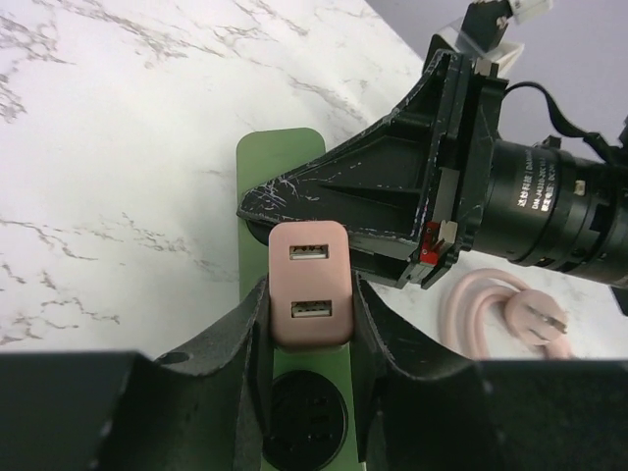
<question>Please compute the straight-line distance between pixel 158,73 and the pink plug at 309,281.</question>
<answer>20.9 cm.</answer>
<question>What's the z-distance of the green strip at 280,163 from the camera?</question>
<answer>19.8 cm.</answer>
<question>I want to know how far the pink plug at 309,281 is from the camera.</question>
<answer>12.0 cm.</answer>
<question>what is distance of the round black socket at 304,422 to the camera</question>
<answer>13.3 cm.</answer>
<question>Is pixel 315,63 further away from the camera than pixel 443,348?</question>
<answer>Yes.</answer>
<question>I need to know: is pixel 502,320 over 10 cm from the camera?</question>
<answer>Yes.</answer>
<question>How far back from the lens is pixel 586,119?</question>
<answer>40.9 cm.</answer>
